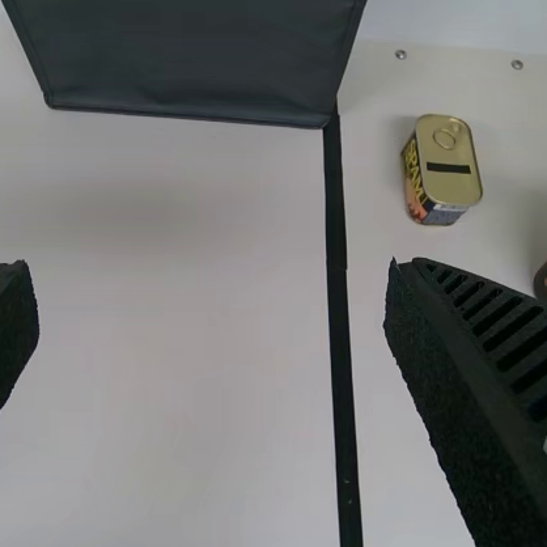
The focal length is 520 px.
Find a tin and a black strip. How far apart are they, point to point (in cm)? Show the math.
Tin: at (444, 186), depth ≈ 46.6 cm
Black strip: at (333, 157), depth ≈ 52.7 cm
Offset across the image ≈ 9.8 cm
Depth offset = 52.7 - 46.6 = 6.1 cm
Total distance = sqrt(offset across the image^2 + depth offset^2) = sqrt(9.8^2 + 6.1^2) = 11.5 cm
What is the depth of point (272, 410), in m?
0.417
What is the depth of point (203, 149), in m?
0.520
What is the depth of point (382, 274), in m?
0.476
